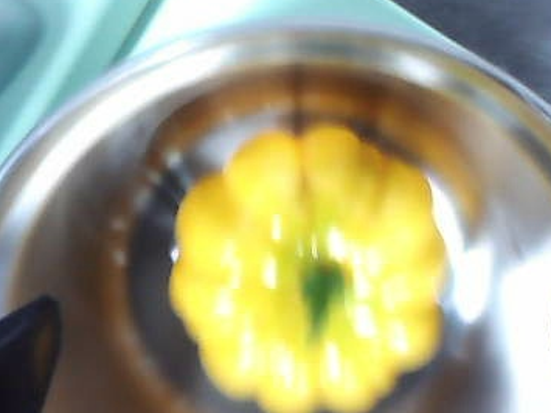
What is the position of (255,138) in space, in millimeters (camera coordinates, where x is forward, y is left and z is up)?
(189, 5, 18)

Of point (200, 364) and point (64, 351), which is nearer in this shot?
point (64, 351)

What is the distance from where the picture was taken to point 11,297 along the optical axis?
0.16 meters

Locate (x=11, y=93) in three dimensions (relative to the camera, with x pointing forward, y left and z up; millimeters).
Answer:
(189, 70, 30)

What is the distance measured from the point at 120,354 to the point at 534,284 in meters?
0.11

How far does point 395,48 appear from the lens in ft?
0.49

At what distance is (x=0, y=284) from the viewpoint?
0.16 metres

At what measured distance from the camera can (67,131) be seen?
15.3 centimetres

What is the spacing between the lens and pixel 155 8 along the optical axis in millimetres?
210

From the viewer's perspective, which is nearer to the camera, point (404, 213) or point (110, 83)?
point (110, 83)

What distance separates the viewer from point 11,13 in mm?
174

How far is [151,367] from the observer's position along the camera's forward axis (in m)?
0.21

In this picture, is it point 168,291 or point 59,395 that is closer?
point 59,395

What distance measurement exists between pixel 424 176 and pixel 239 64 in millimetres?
63

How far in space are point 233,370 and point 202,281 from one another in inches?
1.04

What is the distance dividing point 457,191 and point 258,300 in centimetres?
6.1

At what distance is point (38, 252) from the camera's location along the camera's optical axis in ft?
0.55

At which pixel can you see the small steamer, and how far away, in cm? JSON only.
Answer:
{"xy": [30, 229], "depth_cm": 16.0}

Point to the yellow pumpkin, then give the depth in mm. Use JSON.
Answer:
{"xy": [308, 272], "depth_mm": 186}
